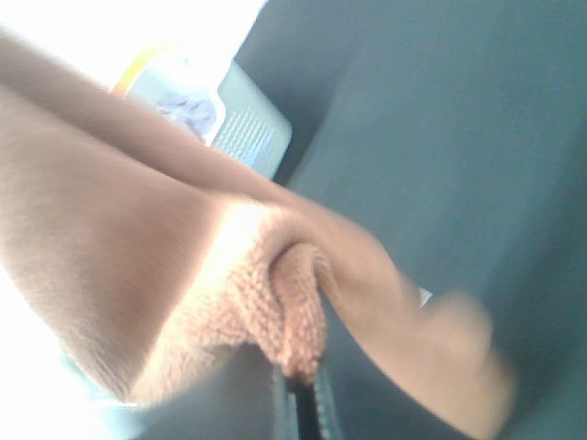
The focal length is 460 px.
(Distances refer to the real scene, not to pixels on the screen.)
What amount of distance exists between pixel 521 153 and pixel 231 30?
1.809ft

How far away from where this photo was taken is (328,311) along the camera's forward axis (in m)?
0.100

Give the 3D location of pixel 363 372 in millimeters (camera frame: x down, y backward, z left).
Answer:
(28, -78, -12)

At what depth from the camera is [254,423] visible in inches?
2.42

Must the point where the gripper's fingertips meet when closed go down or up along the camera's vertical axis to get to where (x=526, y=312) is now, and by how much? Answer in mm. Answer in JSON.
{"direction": "down", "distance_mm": 75}

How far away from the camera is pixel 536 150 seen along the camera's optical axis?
51.5cm

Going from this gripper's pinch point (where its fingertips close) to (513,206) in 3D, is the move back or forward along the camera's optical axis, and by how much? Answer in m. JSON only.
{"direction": "forward", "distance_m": 0.384}

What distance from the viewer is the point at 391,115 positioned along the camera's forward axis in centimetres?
63.9

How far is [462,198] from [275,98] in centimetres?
37.6

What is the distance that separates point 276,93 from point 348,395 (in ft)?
2.463

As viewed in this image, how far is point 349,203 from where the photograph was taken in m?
0.622

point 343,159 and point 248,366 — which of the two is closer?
point 248,366

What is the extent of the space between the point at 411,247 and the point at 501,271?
0.336ft

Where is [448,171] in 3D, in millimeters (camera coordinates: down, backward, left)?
(-40, -564, -189)

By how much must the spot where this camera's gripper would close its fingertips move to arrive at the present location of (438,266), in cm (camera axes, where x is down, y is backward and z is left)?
(4.0, -40.5, -16.5)

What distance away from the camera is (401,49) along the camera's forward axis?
677 mm

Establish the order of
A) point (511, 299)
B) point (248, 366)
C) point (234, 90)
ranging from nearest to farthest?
point (248, 366) < point (511, 299) < point (234, 90)

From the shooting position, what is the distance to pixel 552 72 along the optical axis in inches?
21.18

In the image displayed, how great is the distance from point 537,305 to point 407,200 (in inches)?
7.42

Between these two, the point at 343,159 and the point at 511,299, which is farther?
the point at 343,159

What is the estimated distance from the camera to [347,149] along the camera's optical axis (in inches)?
25.95

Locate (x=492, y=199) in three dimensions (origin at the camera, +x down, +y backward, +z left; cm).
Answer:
(-0.5, -52.1, -22.5)

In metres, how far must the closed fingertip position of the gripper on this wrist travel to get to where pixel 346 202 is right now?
0.512

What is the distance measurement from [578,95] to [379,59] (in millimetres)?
277

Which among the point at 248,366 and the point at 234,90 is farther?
the point at 234,90

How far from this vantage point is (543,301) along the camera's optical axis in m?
0.454

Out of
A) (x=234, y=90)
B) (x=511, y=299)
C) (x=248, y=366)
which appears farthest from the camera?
(x=234, y=90)
